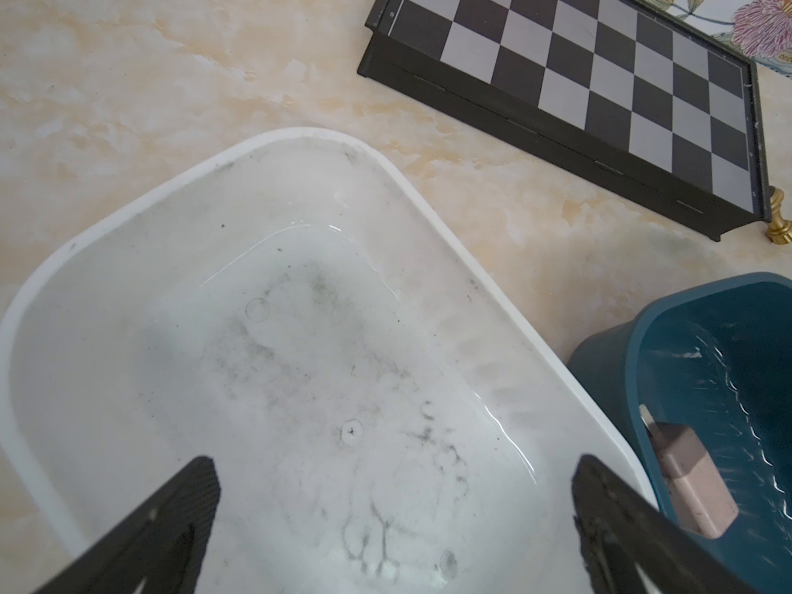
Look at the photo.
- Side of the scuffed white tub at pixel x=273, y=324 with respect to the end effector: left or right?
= left
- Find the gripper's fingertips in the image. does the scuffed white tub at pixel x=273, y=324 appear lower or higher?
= higher
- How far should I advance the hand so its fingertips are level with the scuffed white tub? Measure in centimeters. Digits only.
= 10.2
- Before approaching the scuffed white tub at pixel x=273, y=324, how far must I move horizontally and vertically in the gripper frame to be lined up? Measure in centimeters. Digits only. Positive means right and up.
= [-6.7, -2.4]
